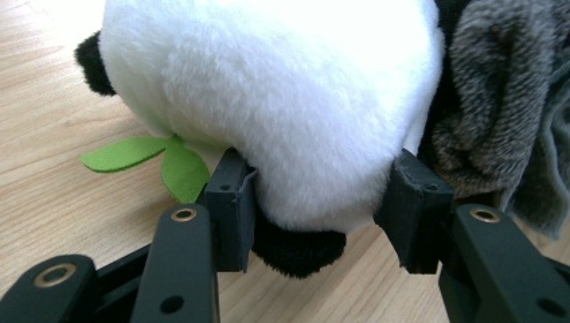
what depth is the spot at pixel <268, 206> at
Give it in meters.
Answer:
0.093
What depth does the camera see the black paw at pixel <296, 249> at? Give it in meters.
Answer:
0.102
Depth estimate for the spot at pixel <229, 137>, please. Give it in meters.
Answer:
0.089
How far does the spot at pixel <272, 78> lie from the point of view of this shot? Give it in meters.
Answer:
0.091
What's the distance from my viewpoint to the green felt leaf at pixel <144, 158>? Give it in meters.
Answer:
0.146
